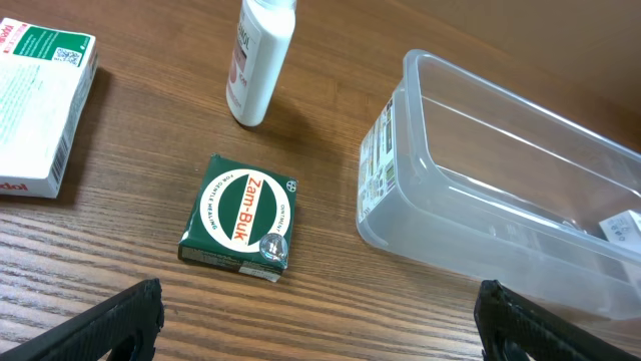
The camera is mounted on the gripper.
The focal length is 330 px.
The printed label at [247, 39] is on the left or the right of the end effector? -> left
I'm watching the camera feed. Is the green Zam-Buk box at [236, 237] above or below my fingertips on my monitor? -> Above.
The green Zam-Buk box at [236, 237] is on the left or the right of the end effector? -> left
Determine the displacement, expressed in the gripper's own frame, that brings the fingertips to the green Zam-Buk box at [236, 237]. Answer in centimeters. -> 4.8 to the left / 4.0 down / 8.4 forward
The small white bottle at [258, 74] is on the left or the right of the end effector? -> left
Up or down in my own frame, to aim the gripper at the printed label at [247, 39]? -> up
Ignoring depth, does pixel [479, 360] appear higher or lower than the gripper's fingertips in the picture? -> Lower.
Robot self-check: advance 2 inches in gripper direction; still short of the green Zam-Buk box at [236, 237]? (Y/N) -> Y.
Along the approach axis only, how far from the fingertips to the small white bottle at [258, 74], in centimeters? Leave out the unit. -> 16.4
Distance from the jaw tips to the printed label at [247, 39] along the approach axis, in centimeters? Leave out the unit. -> 15.7
